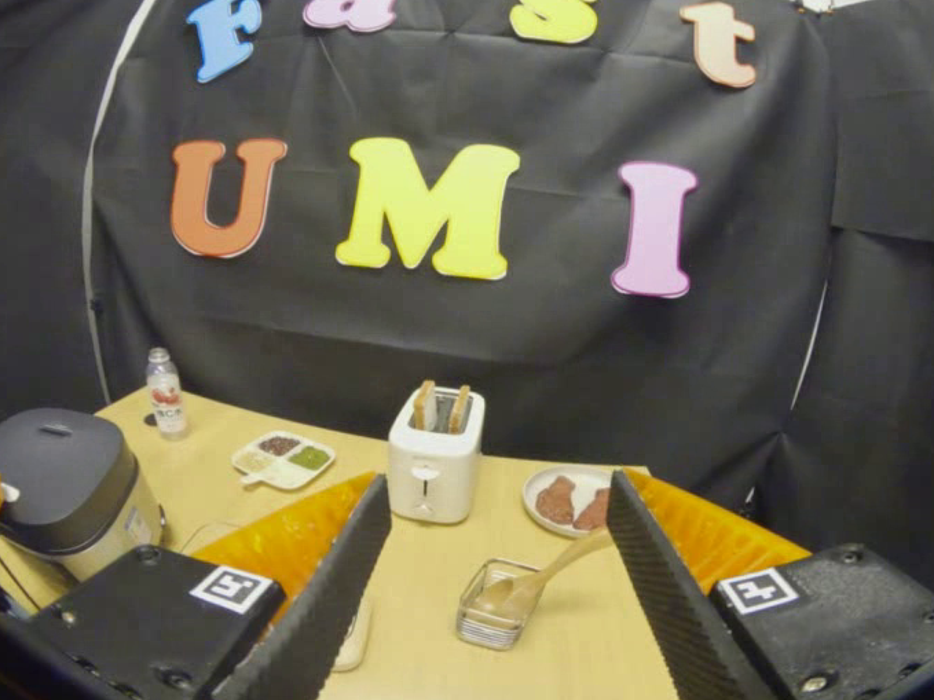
Jaw opening for the white toaster at (436, 465)? A rough figure will do. Spell it out. -> Twelve centimetres.
Distance from camera: which is greater, the plate at (539, 486) or the wooden spoon at (548, 576)? -> The plate.
Ranking the divided dish at (285, 457) and the chopstick holder at (491, 611) by distance from the camera, which comes out farther? -> The divided dish.
how far is it the divided dish at (285, 457) to the plate at (539, 486)
A rough figure will do. Spell it out. -> Forty-five centimetres.
Now find how far the wooden spoon at (548, 576) is from the white toaster at (436, 465). A rough figure will do. Spell it out. -> Twenty-four centimetres.
Between the chopstick holder at (491, 611) and the bottle at (164, 391), how far is it? A rough figure will do. Spell it out. -> Sixty-eight centimetres.
